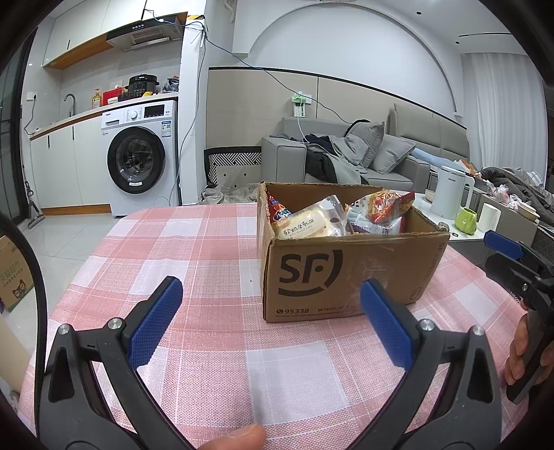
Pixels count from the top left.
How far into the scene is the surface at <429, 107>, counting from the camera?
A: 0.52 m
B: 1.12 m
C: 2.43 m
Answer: C
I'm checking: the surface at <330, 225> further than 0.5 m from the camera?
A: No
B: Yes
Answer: A
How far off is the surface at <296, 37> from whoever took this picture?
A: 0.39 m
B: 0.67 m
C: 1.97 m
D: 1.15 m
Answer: C
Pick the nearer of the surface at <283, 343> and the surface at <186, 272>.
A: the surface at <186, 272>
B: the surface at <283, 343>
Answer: B
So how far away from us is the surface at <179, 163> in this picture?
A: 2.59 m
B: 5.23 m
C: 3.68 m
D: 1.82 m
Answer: D
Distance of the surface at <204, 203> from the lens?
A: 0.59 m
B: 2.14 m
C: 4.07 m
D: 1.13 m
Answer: B
